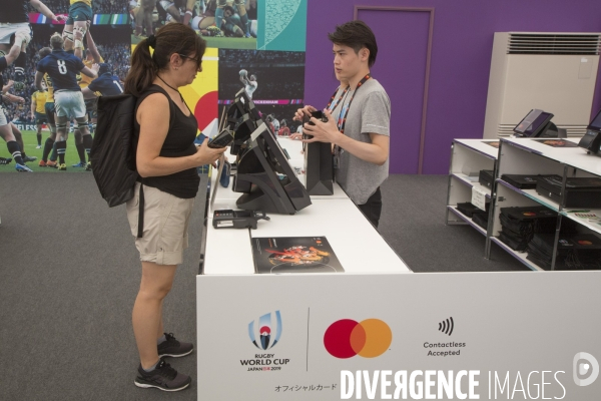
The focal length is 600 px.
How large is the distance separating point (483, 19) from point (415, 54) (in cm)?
84

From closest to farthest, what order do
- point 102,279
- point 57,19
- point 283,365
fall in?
1. point 283,365
2. point 102,279
3. point 57,19

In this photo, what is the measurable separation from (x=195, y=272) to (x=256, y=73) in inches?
126

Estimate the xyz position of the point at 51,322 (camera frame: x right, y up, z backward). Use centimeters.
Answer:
(-133, -65, -319)

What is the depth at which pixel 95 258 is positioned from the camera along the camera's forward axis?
414 centimetres

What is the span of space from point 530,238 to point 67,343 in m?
2.91

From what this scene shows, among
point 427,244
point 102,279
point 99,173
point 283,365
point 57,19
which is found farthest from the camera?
point 57,19

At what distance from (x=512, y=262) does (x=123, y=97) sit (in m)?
3.17

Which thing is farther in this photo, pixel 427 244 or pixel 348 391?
pixel 427 244

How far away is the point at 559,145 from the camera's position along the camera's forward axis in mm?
3938

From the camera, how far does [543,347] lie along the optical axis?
6.45 ft

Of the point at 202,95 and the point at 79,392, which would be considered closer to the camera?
the point at 79,392

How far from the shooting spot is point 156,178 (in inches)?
89.3

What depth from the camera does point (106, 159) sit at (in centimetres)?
225

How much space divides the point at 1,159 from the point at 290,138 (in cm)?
394

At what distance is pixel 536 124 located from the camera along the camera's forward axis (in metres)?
4.47

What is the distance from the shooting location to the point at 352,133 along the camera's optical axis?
271cm

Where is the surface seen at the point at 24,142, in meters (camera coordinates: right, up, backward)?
(-2.97, 0.62, -6.43)

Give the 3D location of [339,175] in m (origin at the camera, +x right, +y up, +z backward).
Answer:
(0.19, 0.12, -2.93)

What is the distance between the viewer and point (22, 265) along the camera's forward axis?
396 centimetres

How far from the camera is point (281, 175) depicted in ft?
8.57

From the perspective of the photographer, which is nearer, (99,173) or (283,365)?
(283,365)

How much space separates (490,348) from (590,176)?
2427 mm
